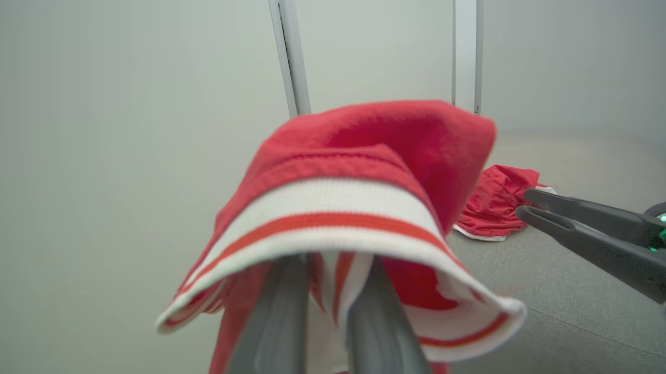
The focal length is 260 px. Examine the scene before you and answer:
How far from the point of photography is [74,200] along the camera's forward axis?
381 millimetres

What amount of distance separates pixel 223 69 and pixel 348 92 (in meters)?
0.401

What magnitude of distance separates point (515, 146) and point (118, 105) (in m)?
1.112

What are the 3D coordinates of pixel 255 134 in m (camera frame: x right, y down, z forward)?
(-0.179, -0.107, 0.594)

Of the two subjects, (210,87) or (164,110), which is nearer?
(164,110)

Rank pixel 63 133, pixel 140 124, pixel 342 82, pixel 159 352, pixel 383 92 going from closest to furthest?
pixel 63 133, pixel 140 124, pixel 159 352, pixel 342 82, pixel 383 92

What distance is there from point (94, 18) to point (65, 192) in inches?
10.81

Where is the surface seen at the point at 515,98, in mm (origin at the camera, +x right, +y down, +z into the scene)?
(838, -371, 1131)

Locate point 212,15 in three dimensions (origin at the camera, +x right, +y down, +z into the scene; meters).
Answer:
(-0.236, -0.326, 0.492)

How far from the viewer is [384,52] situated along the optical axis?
0.911 metres

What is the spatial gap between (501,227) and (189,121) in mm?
604

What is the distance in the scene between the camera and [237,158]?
570 millimetres

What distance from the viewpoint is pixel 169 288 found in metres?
0.498

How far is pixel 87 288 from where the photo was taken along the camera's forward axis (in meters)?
0.404

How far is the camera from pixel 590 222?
17.2cm

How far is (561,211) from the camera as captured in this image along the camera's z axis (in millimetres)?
187

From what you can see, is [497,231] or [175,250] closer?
[497,231]

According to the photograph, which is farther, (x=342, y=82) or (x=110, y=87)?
(x=342, y=82)

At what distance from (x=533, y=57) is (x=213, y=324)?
1.474 meters

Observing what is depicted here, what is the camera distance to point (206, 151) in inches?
20.46

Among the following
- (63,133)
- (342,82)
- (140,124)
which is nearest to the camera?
(63,133)

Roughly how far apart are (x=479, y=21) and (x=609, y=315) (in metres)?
1.257

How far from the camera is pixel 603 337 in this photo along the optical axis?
0.280m
